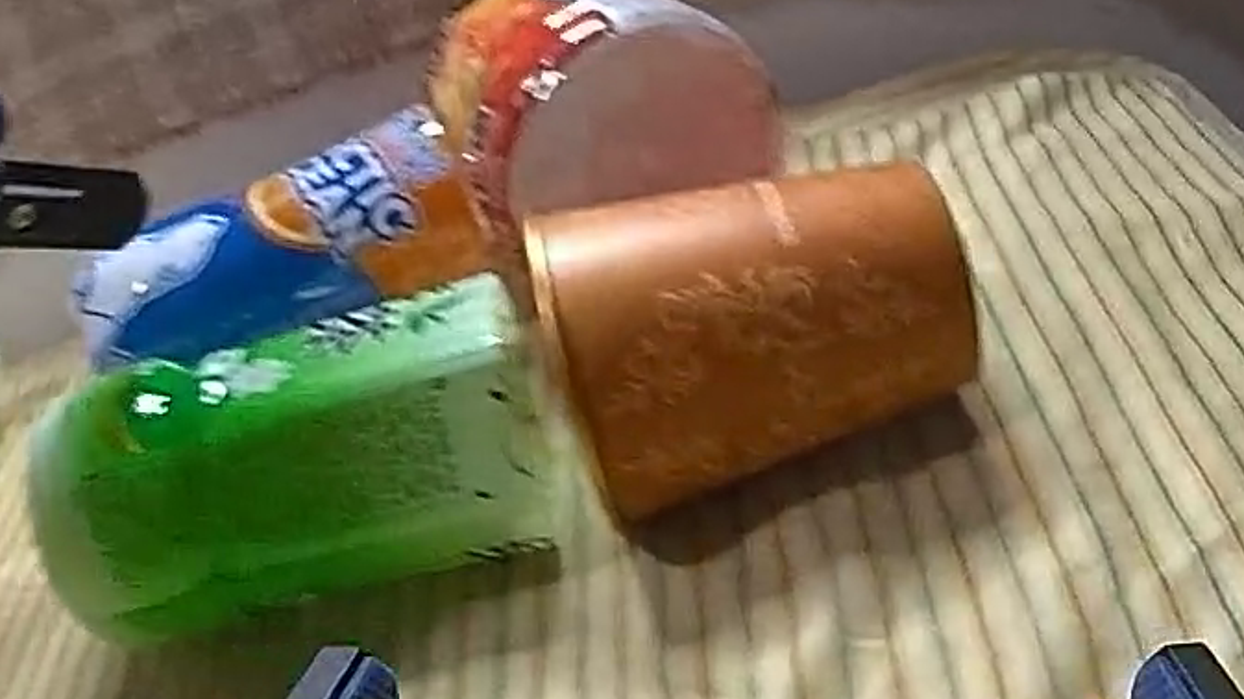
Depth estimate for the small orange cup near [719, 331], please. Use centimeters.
21.6 cm

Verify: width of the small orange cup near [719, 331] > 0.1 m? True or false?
false

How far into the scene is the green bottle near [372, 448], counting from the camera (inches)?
8.7 in

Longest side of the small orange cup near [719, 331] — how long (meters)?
0.084 m

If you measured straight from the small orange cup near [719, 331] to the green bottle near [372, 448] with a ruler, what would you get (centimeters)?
7.5 cm

